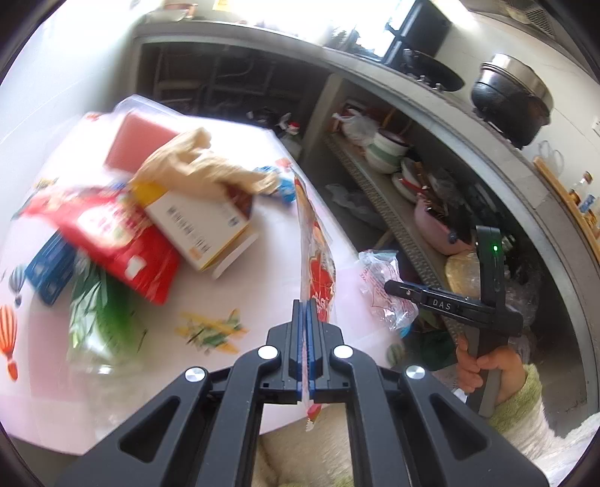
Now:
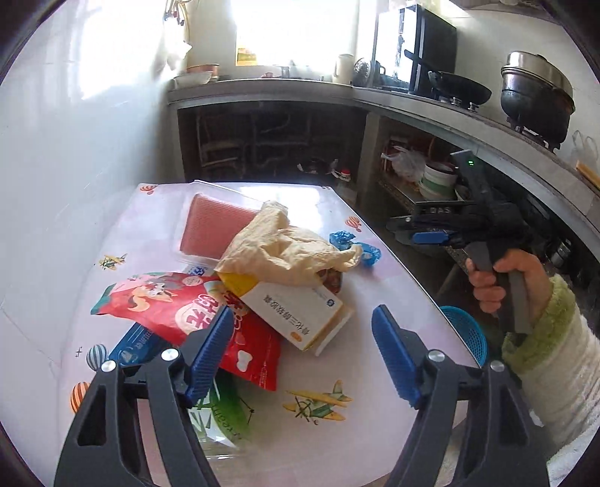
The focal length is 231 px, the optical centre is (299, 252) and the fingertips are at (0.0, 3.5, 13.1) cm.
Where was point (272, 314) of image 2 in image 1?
[174, 227]
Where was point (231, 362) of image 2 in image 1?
[120, 266]
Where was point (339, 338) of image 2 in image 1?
[241, 264]
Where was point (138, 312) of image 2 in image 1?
[48, 213]
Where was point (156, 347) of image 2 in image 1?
[66, 258]
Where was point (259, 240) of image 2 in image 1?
[170, 148]
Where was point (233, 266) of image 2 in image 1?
[144, 173]
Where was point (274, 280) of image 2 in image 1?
[179, 189]
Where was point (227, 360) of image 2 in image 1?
[116, 264]
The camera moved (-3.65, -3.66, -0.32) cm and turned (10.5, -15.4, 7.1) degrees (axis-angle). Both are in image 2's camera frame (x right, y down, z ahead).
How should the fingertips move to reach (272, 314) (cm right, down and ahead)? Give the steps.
In image 1: (174, 227)
Lens distortion: too large to triangulate
Estimated depth ≈ 22.8 cm
Right of the camera ≈ -2.8 cm
Down from the camera ≈ 6.4 cm
Offset = (right, down, depth) − fingertips = (-2.8, 6.4, 22.8) − (0.0, 3.5, 13.1) = (-2.8, 2.9, 9.7) cm
Would closing now pinch that exact spot? no
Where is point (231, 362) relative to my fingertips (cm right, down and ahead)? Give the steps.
In image 1: (120, 266)
Lens distortion: too large to triangulate
Estimated depth ≈ 16.6 cm
Right of the camera ≈ -5.5 cm
Down from the camera ≈ 8.9 cm
Offset = (right, down, depth) − fingertips = (-5.5, 8.9, 16.6) − (0.0, 3.5, 13.1) = (-5.5, 5.4, 3.5) cm
Would closing now pinch that exact spot? no
